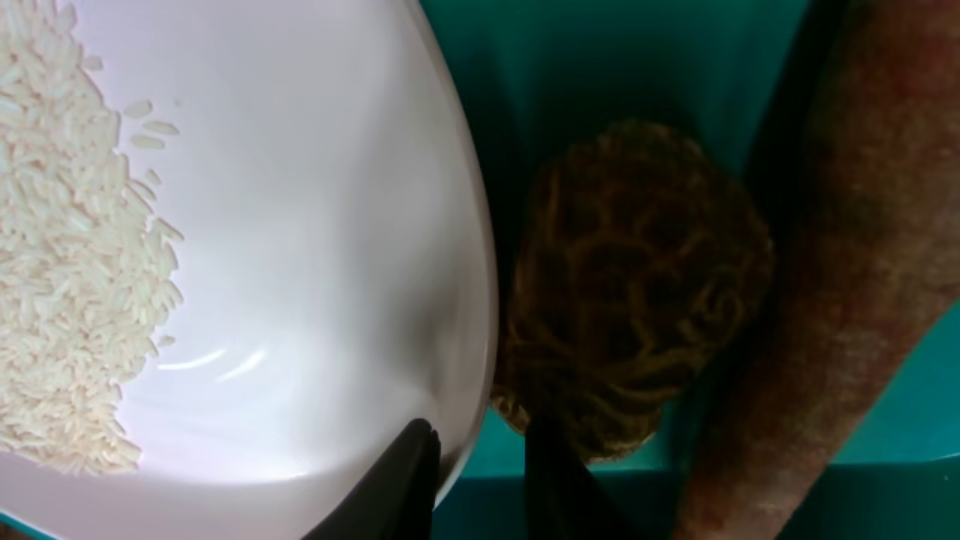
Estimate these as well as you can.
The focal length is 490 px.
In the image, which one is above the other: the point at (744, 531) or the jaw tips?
the jaw tips
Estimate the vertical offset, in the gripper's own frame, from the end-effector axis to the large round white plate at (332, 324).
up by 1.1 centimetres
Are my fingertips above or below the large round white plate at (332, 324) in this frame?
below
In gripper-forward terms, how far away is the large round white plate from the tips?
2.6 centimetres
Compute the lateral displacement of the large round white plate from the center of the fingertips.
left by 3.4 centimetres
